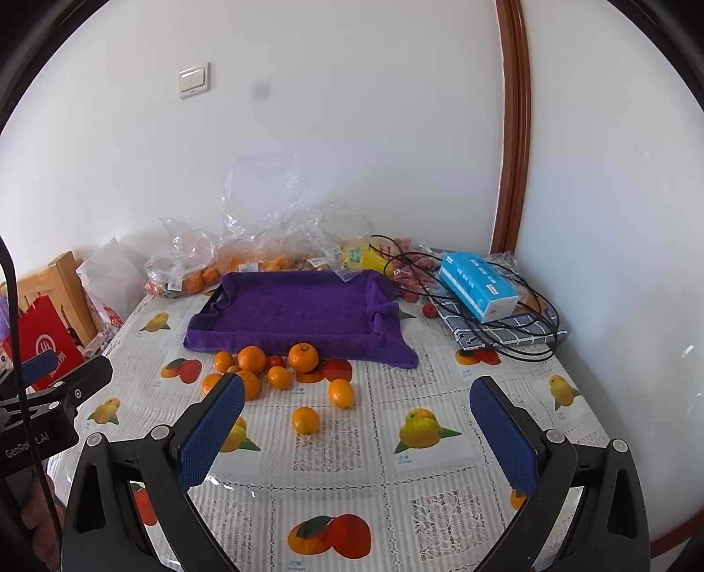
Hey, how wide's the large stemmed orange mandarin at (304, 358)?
Roughly 43 mm.
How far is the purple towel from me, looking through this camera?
Roughly 502 mm.
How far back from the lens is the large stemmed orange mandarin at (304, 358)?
Roughly 367 mm.
